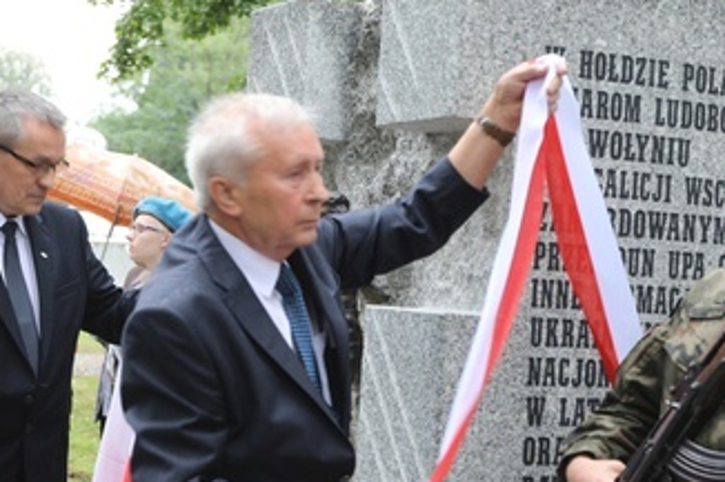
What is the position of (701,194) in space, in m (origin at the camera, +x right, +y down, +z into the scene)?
(1.03, -0.14, 4.72)

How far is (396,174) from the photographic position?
4.84 meters

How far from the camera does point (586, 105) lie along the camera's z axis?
446 cm

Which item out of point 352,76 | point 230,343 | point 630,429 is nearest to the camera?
point 230,343

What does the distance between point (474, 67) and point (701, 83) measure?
797 millimetres

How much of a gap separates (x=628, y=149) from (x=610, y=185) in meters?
0.12

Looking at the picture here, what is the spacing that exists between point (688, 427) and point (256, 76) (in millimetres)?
2663

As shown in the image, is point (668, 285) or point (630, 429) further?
point (668, 285)

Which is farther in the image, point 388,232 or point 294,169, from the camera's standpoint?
point 388,232

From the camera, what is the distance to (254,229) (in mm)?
3210

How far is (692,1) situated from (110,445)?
2992 millimetres

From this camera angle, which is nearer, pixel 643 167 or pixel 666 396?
pixel 666 396

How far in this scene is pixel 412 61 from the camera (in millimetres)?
4495

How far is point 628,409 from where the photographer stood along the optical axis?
3.70 meters

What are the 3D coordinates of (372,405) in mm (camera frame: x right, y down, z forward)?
(30, 485, 4595)

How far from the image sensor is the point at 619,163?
455 centimetres

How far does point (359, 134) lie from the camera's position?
16.9 ft

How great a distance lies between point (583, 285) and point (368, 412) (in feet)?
2.87

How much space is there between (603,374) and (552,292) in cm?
29

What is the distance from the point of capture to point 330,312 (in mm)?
3401

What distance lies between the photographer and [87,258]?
4910 millimetres

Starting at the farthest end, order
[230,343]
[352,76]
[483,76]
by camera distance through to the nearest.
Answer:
1. [352,76]
2. [483,76]
3. [230,343]

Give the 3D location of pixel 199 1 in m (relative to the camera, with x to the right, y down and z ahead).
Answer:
(-1.58, -2.32, 15.10)
